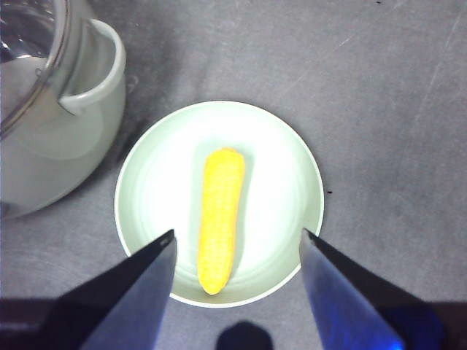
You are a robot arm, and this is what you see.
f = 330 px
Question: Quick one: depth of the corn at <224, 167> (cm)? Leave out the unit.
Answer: 30.4

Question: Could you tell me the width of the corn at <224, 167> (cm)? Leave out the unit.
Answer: 3.1

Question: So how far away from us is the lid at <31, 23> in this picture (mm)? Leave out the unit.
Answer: 321

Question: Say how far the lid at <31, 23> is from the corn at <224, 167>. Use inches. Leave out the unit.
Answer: 9.3

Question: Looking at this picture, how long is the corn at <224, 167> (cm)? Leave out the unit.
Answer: 13.2

